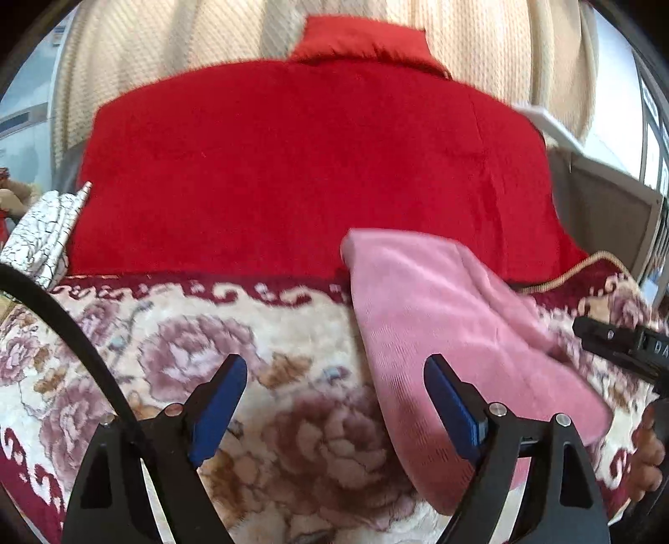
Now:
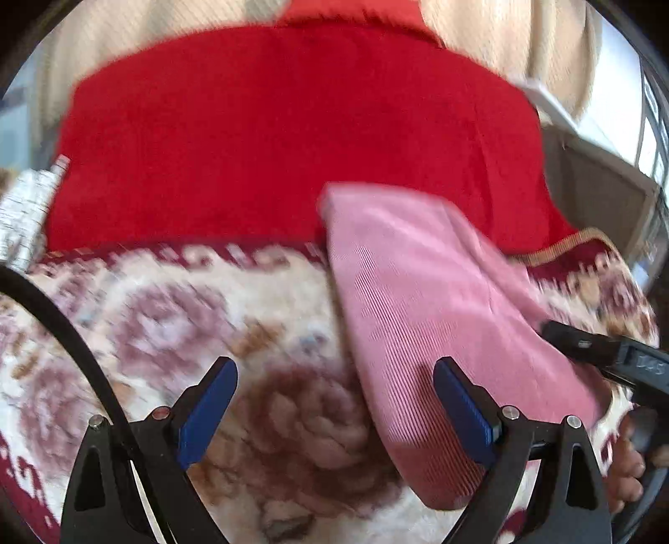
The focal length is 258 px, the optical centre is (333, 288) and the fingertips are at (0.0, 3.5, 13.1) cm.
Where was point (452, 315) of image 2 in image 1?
[461, 348]
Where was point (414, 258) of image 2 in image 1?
[428, 296]
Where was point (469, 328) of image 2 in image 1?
[477, 359]
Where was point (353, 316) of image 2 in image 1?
[372, 348]
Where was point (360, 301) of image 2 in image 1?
[378, 335]
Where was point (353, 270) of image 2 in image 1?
[372, 306]
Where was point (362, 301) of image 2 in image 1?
[380, 334]
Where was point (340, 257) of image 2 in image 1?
[360, 295]
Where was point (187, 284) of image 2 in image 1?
[215, 317]
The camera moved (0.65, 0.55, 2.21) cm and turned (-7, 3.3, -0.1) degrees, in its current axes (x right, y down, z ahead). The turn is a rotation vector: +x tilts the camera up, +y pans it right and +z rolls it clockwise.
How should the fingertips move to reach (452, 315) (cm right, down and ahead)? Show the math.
In image 1: (461, 348)
Lens distortion: too large to triangulate
Estimated depth: about 15.8 cm
Right of the camera: about 7.9 cm
Down from the camera: about 1.8 cm
From the fingertips = (right, down, depth) - fingertips = (7.9, 1.8, 15.8) - (0.0, 3.5, 13.1) = (7.9, -1.7, 2.7) cm
Is that point where the fingertips would close? no
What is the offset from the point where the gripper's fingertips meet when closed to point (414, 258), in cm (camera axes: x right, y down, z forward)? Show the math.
In image 1: (428, 296)
Lens distortion: small
Without the rotation = (428, 296) rotated by (7, -3.3, 0.1) degrees = (412, 265)
Disparity in y = 265 - 258 = 7 px, too small to triangulate
Estimated depth: about 20.1 cm
Right of the camera: about 6.6 cm
Down from the camera: about -2.4 cm
From the fingertips = (right, down, depth) - fingertips = (6.6, -2.4, 20.1) - (0.0, 3.5, 13.1) = (6.6, -5.9, 7.0) cm
Is that point where the fingertips would close? no
